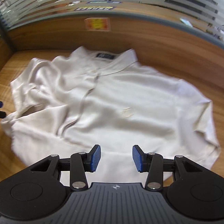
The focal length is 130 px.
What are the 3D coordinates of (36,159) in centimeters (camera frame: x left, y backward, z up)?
(16.4, -23.0, -9.9)

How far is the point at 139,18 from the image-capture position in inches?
8.38

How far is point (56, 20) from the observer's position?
0.851ft

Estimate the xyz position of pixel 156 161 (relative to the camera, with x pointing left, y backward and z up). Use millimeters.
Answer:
(-30, -80, -34)

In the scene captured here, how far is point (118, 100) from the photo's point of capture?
270mm

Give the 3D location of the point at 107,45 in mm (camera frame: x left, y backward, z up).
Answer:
(12, -309, 174)

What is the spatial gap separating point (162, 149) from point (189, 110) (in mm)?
101

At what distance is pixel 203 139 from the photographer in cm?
22.6

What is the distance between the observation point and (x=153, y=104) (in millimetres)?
260

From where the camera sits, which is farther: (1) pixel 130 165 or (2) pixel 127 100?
(2) pixel 127 100

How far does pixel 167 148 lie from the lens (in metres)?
0.22

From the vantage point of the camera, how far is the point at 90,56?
331 mm

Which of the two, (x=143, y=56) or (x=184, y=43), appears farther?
(x=143, y=56)

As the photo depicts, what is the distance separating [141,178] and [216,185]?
0.18 meters

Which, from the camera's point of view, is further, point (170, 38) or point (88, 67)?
point (88, 67)

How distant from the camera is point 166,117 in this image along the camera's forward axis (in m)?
0.25

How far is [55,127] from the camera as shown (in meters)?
0.26

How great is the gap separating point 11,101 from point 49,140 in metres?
0.22

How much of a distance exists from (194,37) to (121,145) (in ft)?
0.90

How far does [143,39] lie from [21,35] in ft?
1.37

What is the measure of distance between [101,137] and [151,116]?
0.11m
